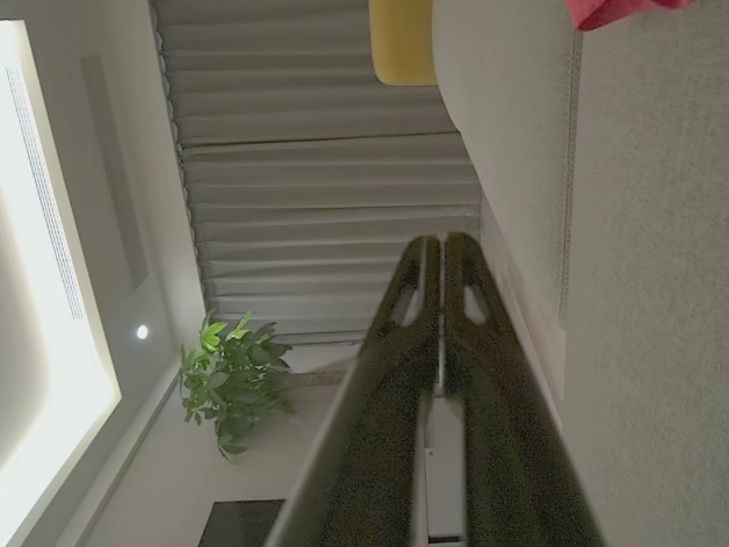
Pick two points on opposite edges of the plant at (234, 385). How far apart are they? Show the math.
True size ≈ 71.8 cm
Edge pixels: (231, 330), (239, 451)
Apparent size = √((239 - 231)² + (451 - 330)²) = 121 px
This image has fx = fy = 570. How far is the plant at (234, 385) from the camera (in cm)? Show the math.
Distance = focal length · true size / apparent size = 570 · 71.8 / 121 = 338.2 cm
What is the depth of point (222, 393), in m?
3.346
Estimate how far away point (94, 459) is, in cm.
317.0
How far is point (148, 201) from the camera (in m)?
3.831
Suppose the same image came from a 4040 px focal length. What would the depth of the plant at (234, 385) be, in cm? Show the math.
Distance = focal length · true size / apparent size = 4040 · 71.8 / 121 = 2397.3 cm
